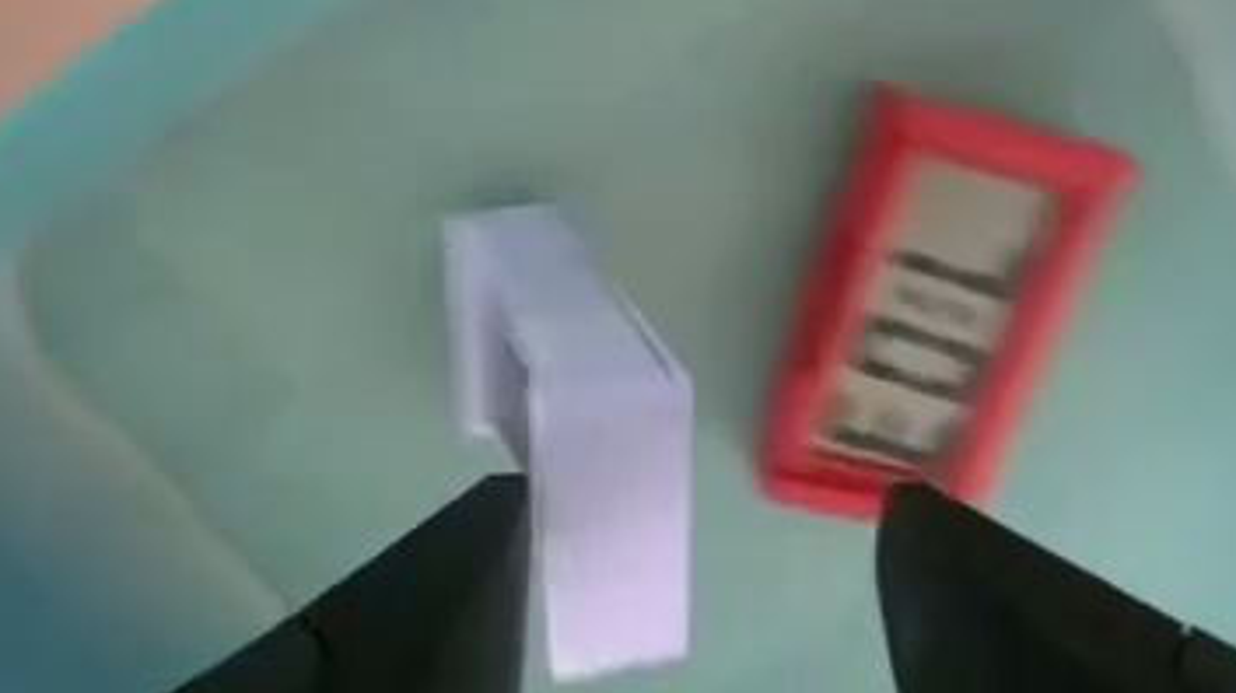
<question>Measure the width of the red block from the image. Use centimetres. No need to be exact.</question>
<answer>4</answer>
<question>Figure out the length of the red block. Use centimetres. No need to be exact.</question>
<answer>6</answer>
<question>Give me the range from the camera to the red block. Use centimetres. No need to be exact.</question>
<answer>17</answer>
